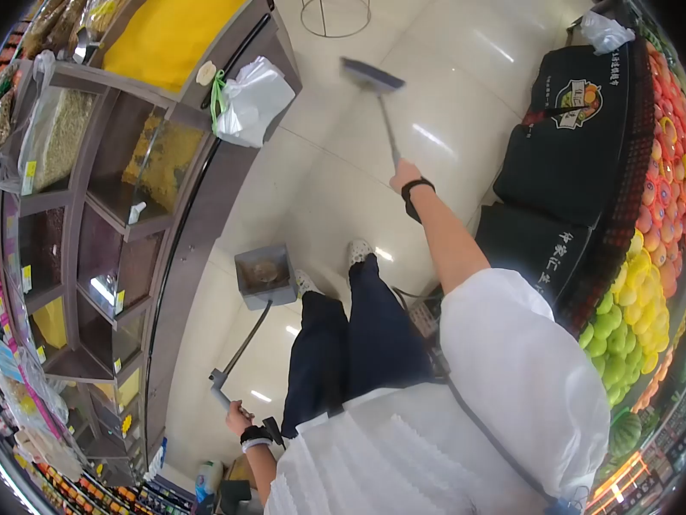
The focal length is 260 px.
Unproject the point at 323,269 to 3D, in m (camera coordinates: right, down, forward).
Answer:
(-0.096, 0.059, 1.319)

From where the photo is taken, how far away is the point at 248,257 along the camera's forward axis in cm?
116.5

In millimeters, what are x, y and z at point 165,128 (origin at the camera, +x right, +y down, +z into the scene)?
(-587, -438, 653)

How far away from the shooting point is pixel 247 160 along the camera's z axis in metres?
1.100

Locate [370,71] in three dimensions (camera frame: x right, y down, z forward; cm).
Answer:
(14.4, -94.1, 108.5)

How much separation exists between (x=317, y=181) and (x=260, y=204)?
0.973 feet

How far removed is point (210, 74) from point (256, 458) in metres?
0.820

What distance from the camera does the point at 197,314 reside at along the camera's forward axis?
1299mm

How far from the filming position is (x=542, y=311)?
0.236 meters

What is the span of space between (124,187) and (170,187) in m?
0.230

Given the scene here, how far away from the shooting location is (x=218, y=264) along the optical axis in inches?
48.49

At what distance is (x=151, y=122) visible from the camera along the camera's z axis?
2.100 ft

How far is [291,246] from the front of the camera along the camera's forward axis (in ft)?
4.177

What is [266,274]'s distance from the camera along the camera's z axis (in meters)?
1.209

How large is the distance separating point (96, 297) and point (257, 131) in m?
0.739

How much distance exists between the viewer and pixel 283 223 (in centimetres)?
125.9

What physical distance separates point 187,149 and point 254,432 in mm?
791
